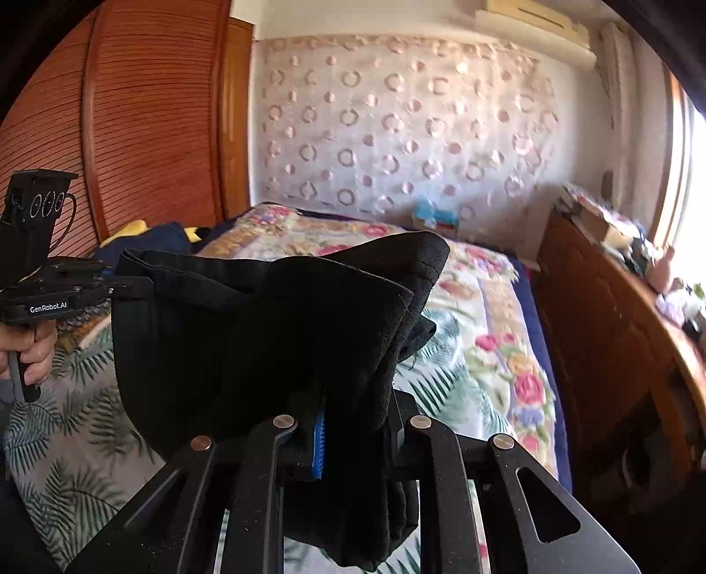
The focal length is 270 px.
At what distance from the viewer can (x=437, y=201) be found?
6.069 ft

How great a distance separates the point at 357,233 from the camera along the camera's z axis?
1305 millimetres

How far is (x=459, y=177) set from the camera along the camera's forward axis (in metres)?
1.701

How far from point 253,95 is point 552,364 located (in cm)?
287.8

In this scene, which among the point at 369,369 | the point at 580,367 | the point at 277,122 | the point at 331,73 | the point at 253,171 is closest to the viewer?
the point at 369,369

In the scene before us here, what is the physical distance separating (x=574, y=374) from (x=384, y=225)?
126.1cm

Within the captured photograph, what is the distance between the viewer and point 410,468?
63mm

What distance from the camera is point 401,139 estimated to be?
5.492 ft

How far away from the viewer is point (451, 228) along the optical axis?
171.5 centimetres

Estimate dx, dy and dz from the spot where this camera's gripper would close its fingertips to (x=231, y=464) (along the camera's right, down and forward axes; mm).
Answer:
(-34, 8, -70)

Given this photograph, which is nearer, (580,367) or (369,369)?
(369,369)

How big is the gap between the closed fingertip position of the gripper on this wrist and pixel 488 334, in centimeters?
79.4

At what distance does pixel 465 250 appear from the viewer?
4.151 feet

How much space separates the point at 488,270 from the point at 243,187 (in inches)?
76.95

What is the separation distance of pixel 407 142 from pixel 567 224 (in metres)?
1.221

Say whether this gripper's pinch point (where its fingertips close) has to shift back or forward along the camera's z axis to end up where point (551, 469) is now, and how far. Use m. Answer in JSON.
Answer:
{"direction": "forward", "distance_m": 0.296}

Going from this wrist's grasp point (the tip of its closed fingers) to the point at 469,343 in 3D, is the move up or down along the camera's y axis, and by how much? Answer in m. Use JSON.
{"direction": "down", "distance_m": 0.091}

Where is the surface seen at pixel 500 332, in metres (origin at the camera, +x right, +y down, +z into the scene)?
(0.487, 0.105, 0.808)

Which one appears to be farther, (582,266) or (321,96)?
(321,96)

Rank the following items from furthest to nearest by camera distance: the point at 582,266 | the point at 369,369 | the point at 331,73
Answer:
the point at 331,73 > the point at 582,266 > the point at 369,369

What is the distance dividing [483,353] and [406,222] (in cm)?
149.2

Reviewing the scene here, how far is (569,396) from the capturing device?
3.115 ft

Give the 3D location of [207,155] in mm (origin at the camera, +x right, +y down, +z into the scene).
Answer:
(-725, -725, 1081)

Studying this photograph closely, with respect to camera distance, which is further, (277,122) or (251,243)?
(277,122)

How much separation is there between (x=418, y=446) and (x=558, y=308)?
1.699 m

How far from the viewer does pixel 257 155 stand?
79.71 inches

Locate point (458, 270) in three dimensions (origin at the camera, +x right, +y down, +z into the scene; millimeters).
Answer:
(451, -130, 1106)
